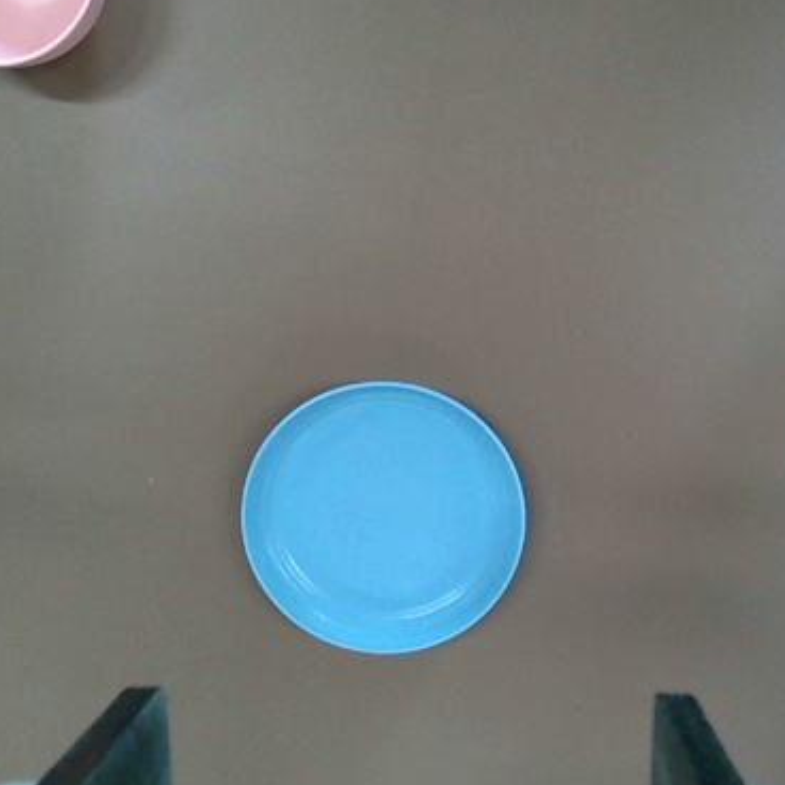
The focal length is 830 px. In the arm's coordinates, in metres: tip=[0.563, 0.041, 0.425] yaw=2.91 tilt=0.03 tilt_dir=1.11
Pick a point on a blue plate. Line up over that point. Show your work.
Blue plate: at (385, 493)
Spot straight below the gripper: (455, 409)
Gap right in the image ≈ -0.051 m
Gap up in the image ≈ -0.062 m
Image right, in the arm's axes = (cos(yaw), sin(yaw)) = (cos(2.91), sin(2.91)) = (-0.973, 0.230)
Image up, in the arm's axes = (-sin(yaw), cos(yaw)) = (-0.230, -0.973)
Move = gap right × image right + gap up × image up = -0.051 × (-0.973, 0.230) + (-0.062) × (-0.230, -0.973) = (0.064, 0.049) m
Goal = tip + move = (0.563, 0.041) + (0.064, 0.049) = (0.627, 0.090) m
Distance to move = √(0.064² + 0.049²) = 0.081 m
Lined up already (within 0.02 m)? 0.081 ≥ 0.02, so no
